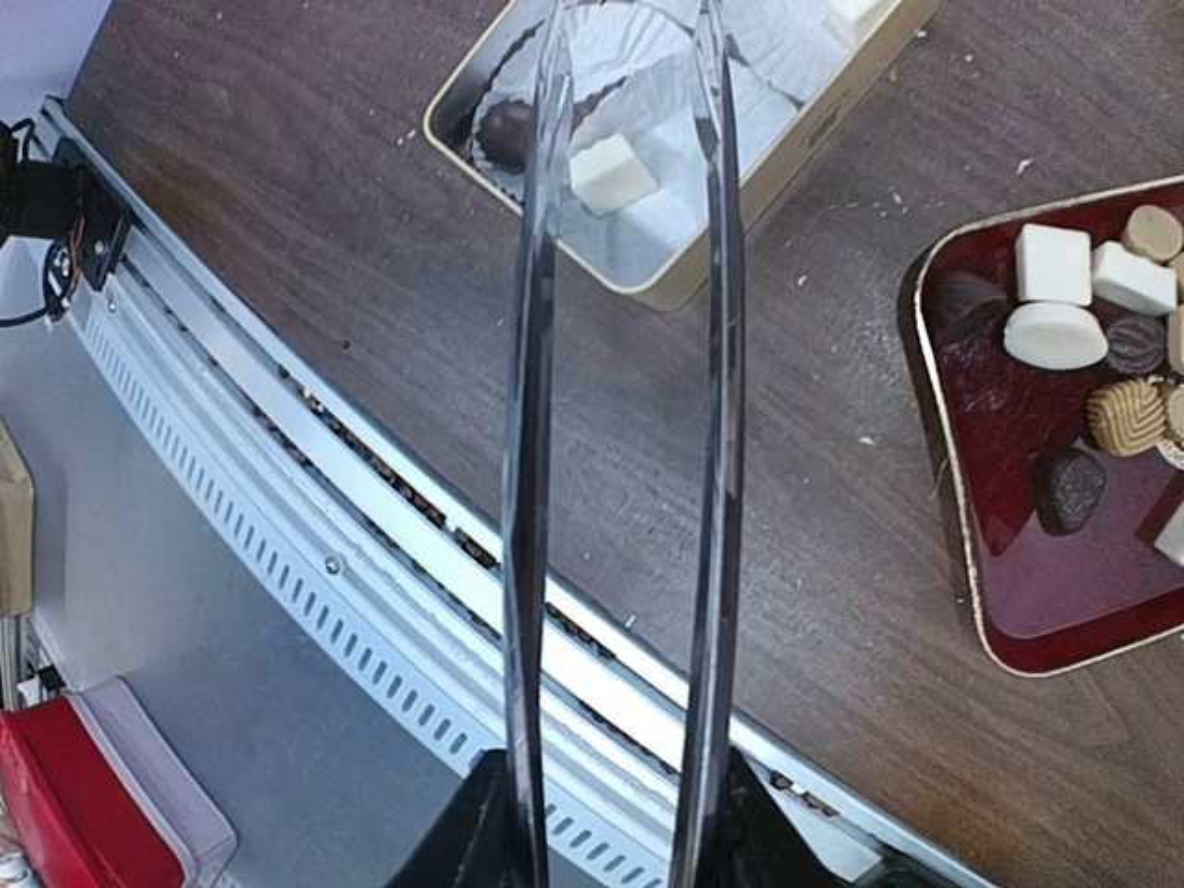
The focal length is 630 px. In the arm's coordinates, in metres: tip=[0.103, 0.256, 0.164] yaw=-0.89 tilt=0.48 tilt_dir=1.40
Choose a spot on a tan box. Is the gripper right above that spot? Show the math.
Tan box: pixel (679, 278)
Where the gripper would land: (739, 554)
Gap right in the picture ≈ -0.015 m
Gap up in the picture ≈ 0.102 m
Picture right, in the arm's axes = (cos(yaw), sin(yaw)) = (cos(-0.89), sin(-0.89)) = (0.629, -0.777)
Picture up, in the arm's axes = (-sin(yaw), cos(yaw)) = (0.777, 0.629)
Move = gap right * picture right + gap up * picture up = -0.015 * (0.629, -0.777) + 0.102 * (0.777, 0.629) = (0.070, 0.076) m
New position = tip + move = (0.103, 0.256) + (0.070, 0.076) = (0.173, 0.332) m
Distance to move = sqrt(0.070^2 + 0.076^2) = 0.103 m
Lined up (within 0.02 m)? 0.103 >= 0.02, so no
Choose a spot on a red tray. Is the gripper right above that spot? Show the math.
Red tray: pixel (1062, 602)
Where the gripper would land: (739, 554)
Gap right in the picture ≈ 0.135 m
Gap up in the picture ≈ -0.019 m
Picture right, in the arm's axes = (cos(yaw), sin(yaw)) = (cos(-0.89), sin(-0.89)) = (0.629, -0.777)
Picture up, in the arm's axes = (-sin(yaw), cos(yaw)) = (0.777, 0.629)
Move = gap right * picture right + gap up * picture up = 0.135 * (0.629, -0.777) + (-0.019) * (0.777, 0.629) = (0.070, -0.117) m
New position = tip + move = (0.103, 0.256) + (0.070, -0.117) = (0.173, 0.139) m
Distance to move = sqrt(0.070^2 + (-0.117)^2) = 0.136 m
Lined up (within 0.02 m)? 0.136 >= 0.02, so no
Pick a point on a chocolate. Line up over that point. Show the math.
Chocolate: pixel (1066, 480)
Where the gripper would land: (739, 554)
Gap right in the picture ≈ 0.130 m
Gap up in the picture ≈ 0.030 m
Picture right, in the arm's axes = (cos(yaw), sin(yaw)) = (cos(-0.89), sin(-0.89)) = (0.629, -0.777)
Picture up, in the arm's axes = (-sin(yaw), cos(yaw)) = (0.777, 0.629)
Move = gap right * picture right + gap up * picture up = 0.130 * (0.629, -0.777) + 0.030 * (0.777, 0.629) = (0.105, -0.082) m
New position = tip + move = (0.103, 0.256) + (0.105, -0.082) = (0.208, 0.174) m
Distance to move = sqrt(0.105^2 + (-0.082)^2) = 0.133 m
Lined up before the move (within 0.02 m)? 0.133 >= 0.02, so no
